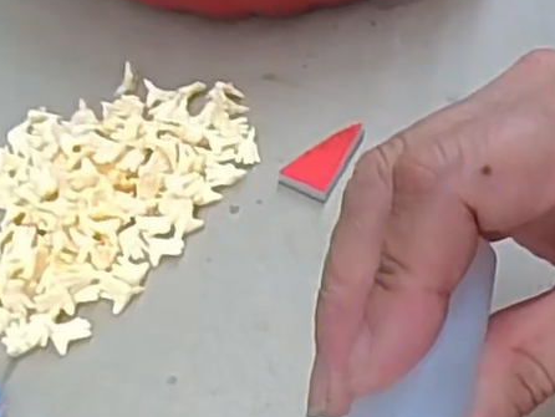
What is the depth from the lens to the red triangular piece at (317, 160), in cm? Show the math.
Edges: (360, 123), (315, 199)
Real size parallel to the image plane ≈ 3.2 cm
Size in the image = √((360 − 315)² + (199 − 123)²) = 88 px
Focal length ≈ 850 px
Depth = focal length × real size / size in the image = 850 × 3.2 / 88 = 30.9 cm
